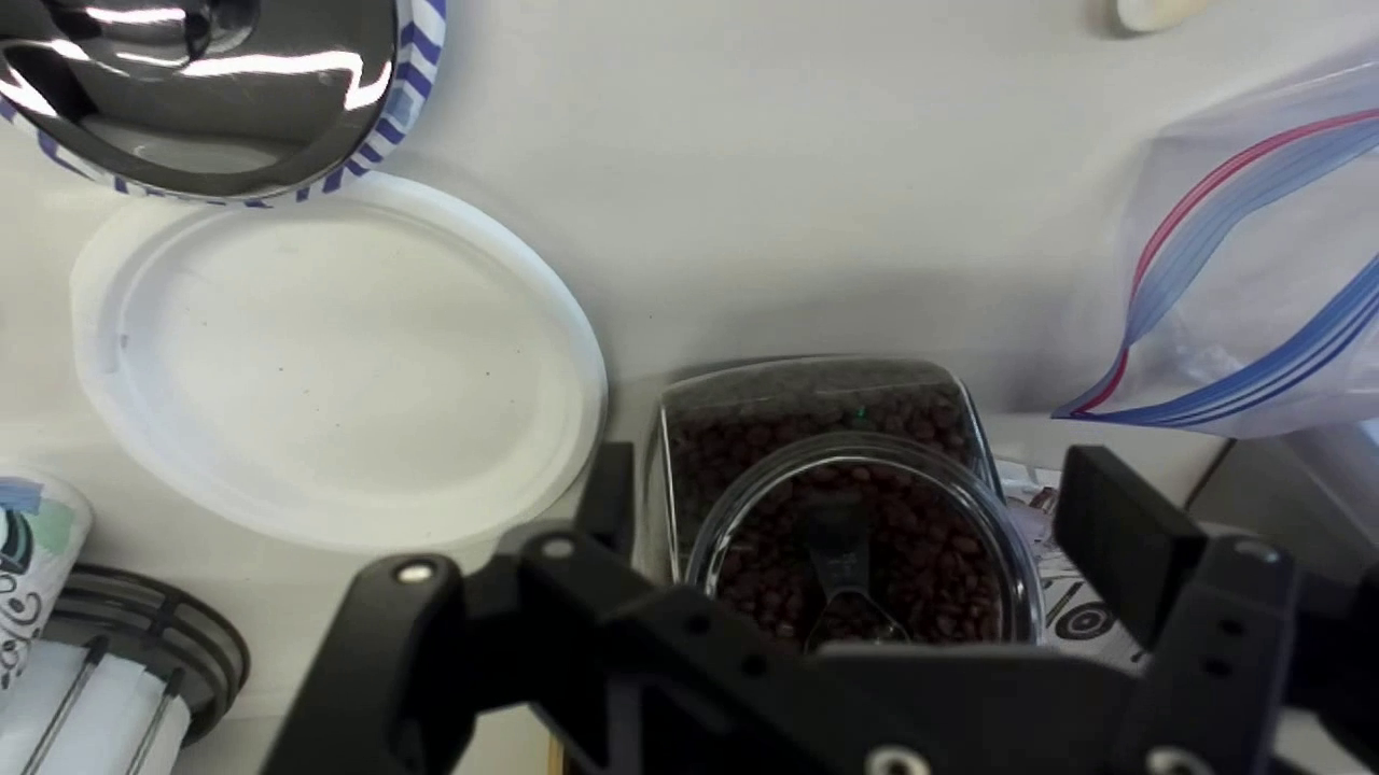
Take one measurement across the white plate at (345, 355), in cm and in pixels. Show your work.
Actual size ≈ 22.2 cm
Edge pixels: (93, 405), (595, 336)
Size in the image = sqrt((595 - 93)^2 + (405 - 336)^2) = 507 px
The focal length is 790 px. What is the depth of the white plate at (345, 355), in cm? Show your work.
Depth = focal length * actual size / size in the image = 790 * 22.2 / 507 = 34.6 cm
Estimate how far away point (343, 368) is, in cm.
37.1
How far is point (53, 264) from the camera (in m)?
0.327
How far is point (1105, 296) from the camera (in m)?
0.385
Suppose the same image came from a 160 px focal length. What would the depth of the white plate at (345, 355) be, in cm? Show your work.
Depth = focal length * actual size / size in the image = 160 * 22.2 / 507 = 7.0 cm
